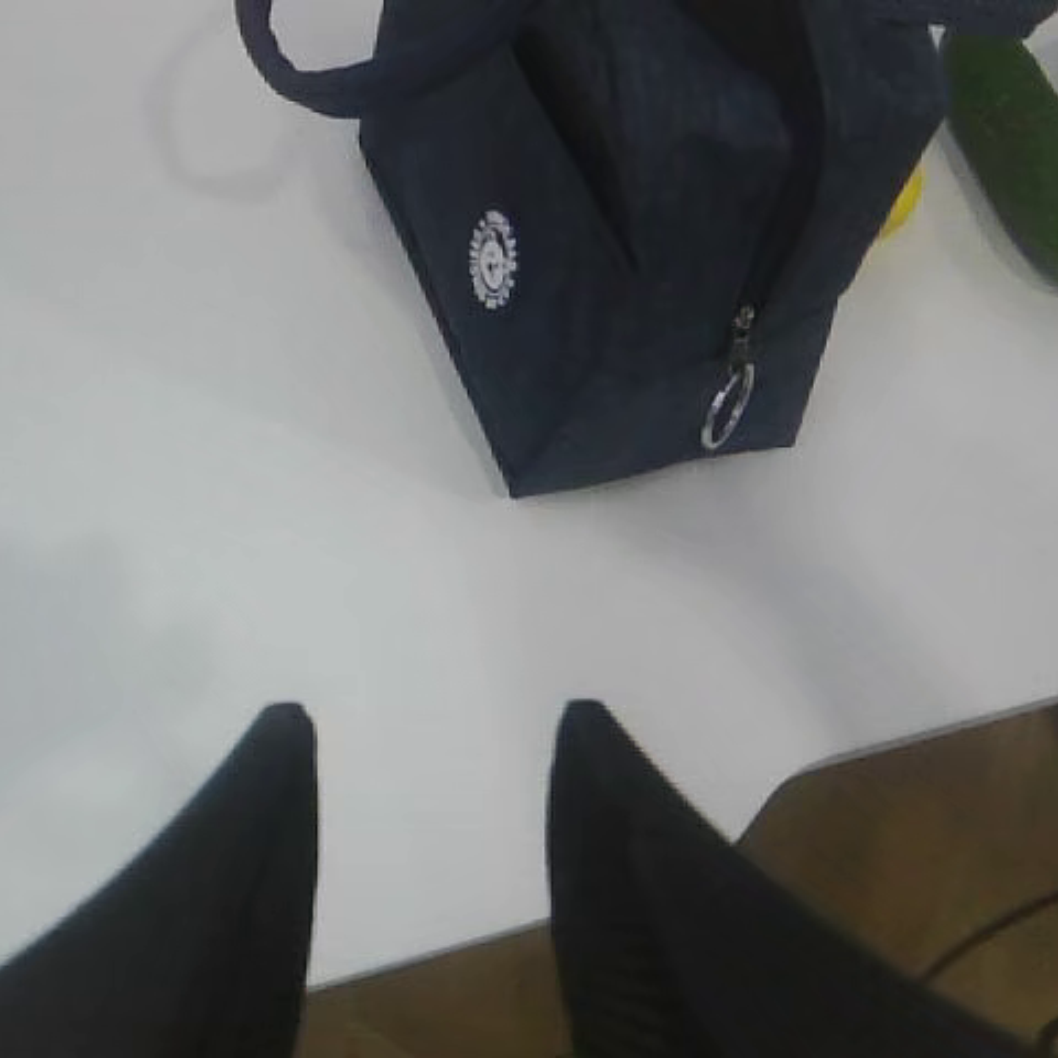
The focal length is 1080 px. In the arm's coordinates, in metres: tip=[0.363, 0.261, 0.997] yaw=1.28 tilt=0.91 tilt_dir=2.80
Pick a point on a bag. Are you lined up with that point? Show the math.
Bag: pixel (638, 192)
Spot straight below the gripper: (365, 1019)
Offset right in the image ~ 0.066 m
Offset up in the image ~ 0.197 m
Image right, in the arm's axes = (cos(yaw), sin(yaw)) = (cos(1.28), sin(1.28)) = (0.287, 0.958)
Image up, in the arm's axes = (-sin(yaw), cos(yaw)) = (-0.958, 0.287)
Move = offset right * image right + offset up * image up = 0.066 * (0.287, 0.958) + 0.197 * (-0.958, 0.287) = (-0.170, 0.120) m
Goal = tip + move = (0.363, 0.261) + (-0.170, 0.120) = (0.193, 0.381) m
Distance to move = sqrt((-0.170)**2 + 0.120**2) = 0.208 m
Lined up (within 0.02 m)? 0.208 >= 0.02, so no
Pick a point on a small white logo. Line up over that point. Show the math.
Small white logo: pixel (494, 243)
Spot straight below the gripper: (365, 1019)
Offset right in the image ~ 0.035 m
Offset up in the image ~ 0.239 m
Image right, in the arm's axes = (cos(yaw), sin(yaw)) = (cos(1.28), sin(1.28)) = (0.287, 0.958)
Image up, in the arm's axes = (-sin(yaw), cos(yaw)) = (-0.958, 0.287)
Move = offset right * image right + offset up * image up = 0.035 * (0.287, 0.958) + 0.239 * (-0.958, 0.287) = (-0.219, 0.102) m
Goal = tip + move = (0.363, 0.261) + (-0.219, 0.102) = (0.144, 0.363) m
Distance to move = sqrt((-0.219)**2 + 0.102**2) = 0.242 m
Lined up before the move (within 0.02 m)? 0.242 >= 0.02, so no
